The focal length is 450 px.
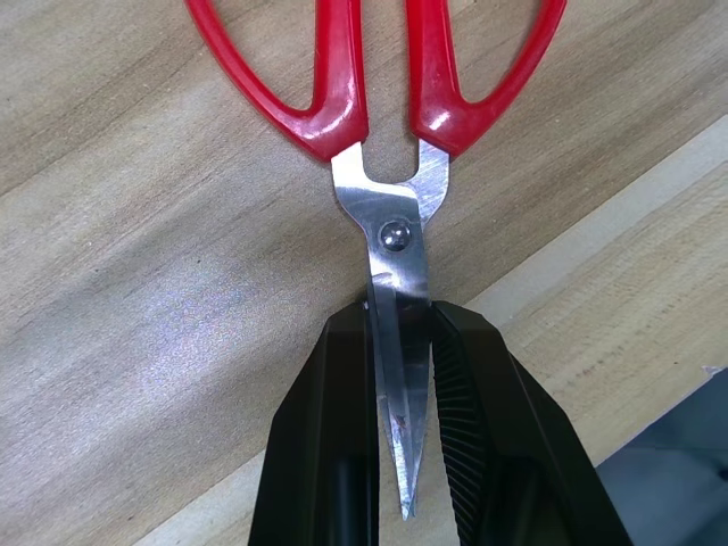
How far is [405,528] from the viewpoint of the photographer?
11.0 centimetres

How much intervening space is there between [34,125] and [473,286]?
0.334ft

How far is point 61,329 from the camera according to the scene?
97mm

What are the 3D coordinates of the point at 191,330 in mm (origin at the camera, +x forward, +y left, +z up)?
(101, 39, -12)

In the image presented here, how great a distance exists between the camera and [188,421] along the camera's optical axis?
10.2 centimetres

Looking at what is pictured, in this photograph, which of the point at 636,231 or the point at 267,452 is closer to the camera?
the point at 267,452

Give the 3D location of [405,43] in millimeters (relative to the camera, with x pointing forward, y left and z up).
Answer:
(99, -9, 51)

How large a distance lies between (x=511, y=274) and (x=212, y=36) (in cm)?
8.4

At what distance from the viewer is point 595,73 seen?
10.6 centimetres

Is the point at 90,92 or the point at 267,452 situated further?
the point at 90,92

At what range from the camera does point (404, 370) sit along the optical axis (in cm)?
9.8

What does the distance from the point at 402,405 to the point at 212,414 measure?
44 mm

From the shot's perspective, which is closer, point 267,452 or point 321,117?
point 267,452

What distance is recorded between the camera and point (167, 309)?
99 millimetres

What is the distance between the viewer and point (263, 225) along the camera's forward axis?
100 millimetres

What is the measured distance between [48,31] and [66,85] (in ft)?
0.037

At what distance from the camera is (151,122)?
0.095m

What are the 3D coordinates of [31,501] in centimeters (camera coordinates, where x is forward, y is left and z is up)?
(10.0, 7.5, -5.1)

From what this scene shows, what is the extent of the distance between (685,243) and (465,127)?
0.066 m

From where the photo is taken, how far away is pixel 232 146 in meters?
0.097

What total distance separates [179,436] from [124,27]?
0.294 feet
